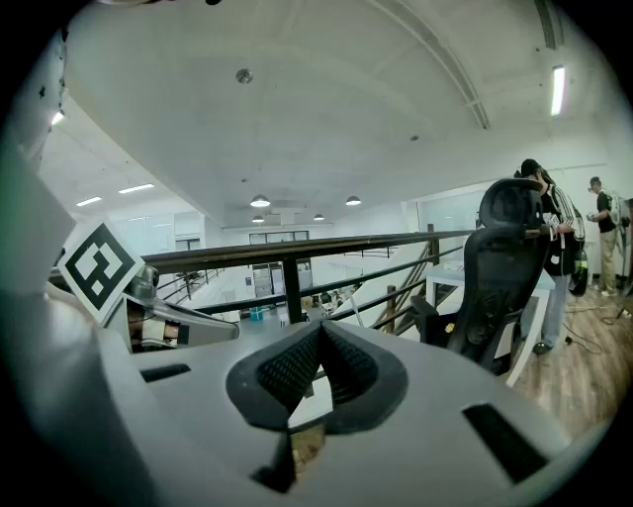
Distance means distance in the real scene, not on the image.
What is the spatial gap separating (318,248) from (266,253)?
0.752ft

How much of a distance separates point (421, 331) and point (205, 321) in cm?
91.6

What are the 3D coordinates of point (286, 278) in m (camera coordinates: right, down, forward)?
(-0.148, 0.128, 0.619)

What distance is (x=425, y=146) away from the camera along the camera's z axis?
2.641 meters

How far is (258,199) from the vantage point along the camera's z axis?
12.473 ft

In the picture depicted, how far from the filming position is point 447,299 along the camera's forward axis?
141.1 cm

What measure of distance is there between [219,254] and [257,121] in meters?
3.030

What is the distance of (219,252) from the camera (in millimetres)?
489

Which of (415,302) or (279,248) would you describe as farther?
(415,302)

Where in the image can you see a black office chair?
(504,268)

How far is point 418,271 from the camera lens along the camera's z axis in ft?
11.453

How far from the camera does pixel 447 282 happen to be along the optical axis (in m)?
0.760

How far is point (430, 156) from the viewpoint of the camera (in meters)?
2.915

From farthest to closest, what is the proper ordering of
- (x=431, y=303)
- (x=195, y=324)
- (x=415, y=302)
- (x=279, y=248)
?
(x=431, y=303)
(x=415, y=302)
(x=279, y=248)
(x=195, y=324)

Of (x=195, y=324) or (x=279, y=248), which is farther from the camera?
(x=279, y=248)

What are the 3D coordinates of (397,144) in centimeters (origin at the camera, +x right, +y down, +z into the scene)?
(175.3, -241.3, 281.3)

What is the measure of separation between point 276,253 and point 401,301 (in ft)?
11.276

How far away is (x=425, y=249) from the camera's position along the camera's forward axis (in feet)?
11.957
